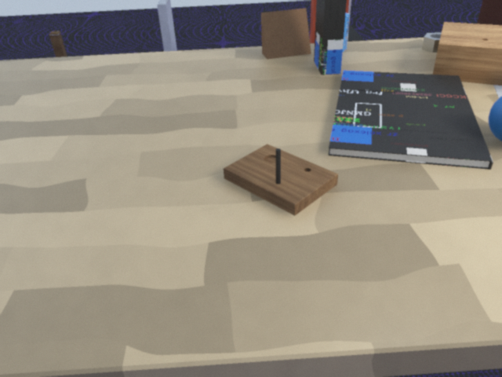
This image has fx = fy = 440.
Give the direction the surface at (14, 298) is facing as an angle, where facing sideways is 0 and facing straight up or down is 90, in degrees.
Approx. 90 deg
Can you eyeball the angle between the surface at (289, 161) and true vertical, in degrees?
Approx. 90 deg
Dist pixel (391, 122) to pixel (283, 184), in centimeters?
Approx. 17.5 cm
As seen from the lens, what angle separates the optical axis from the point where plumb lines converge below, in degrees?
Approx. 55 deg
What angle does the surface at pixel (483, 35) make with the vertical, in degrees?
Approx. 89 deg
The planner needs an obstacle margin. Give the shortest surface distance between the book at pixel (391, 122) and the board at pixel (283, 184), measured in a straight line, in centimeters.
Approx. 3.8 cm
